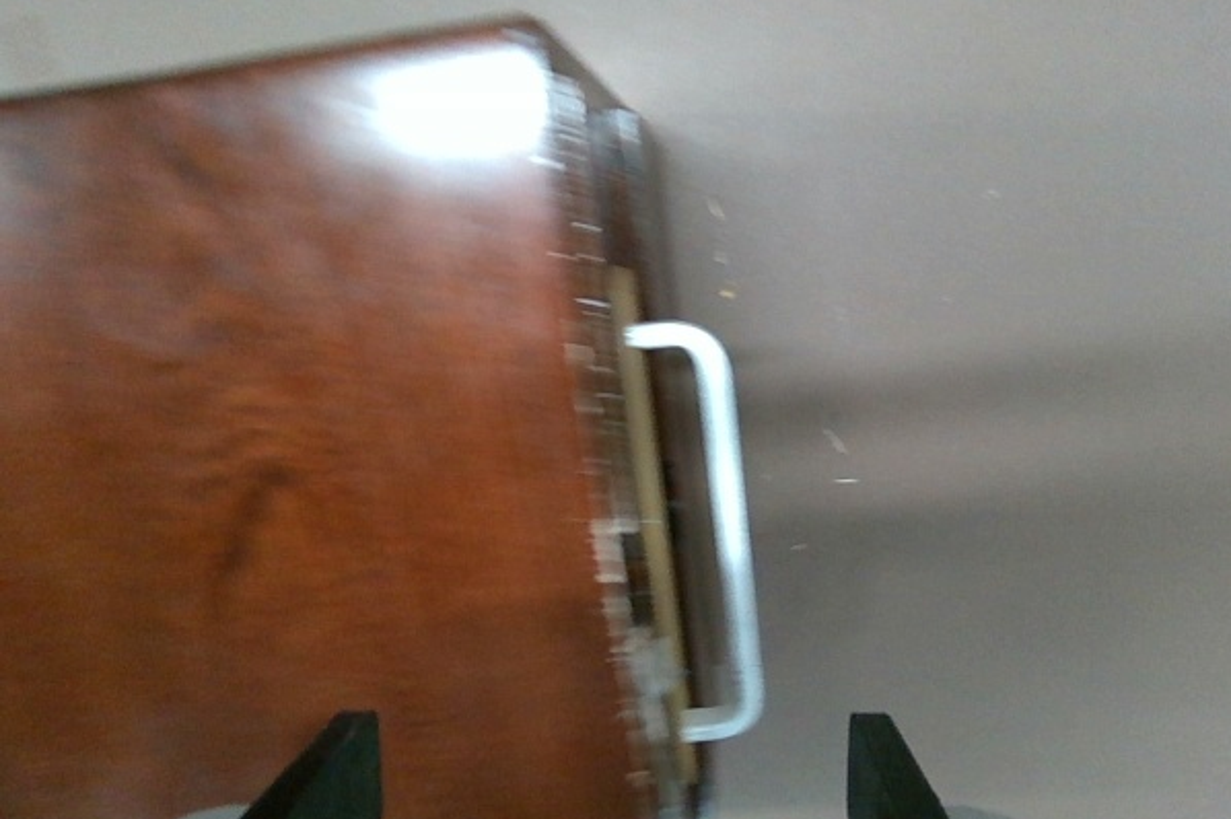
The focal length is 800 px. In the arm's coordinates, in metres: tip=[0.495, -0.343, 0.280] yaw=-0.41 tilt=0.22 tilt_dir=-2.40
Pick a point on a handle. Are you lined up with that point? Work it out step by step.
Handle: at (702, 721)
Spot straight below the gripper: (666, 505)
Offset right in the picture ≈ 0.012 m
Offset up in the picture ≈ -0.095 m
Picture right, in the arm's axes = (cos(yaw), sin(yaw)) = (cos(-0.41), sin(-0.41)) = (0.917, -0.399)
Picture up, in the arm's axes = (-sin(yaw), cos(yaw)) = (0.399, 0.917)
Move = offset right × picture right + offset up × picture up = 0.012 × (0.917, -0.399) + (-0.095) × (0.399, 0.917) = (-0.027, -0.092) m
Goal = tip + move = (0.495, -0.343) + (-0.027, -0.092) = (0.468, -0.435) m
Length of the move = √((-0.027)² + (-0.092)²) = 0.096 m
Lined up (within 0.02 m)? 0.096 ≥ 0.02, so no
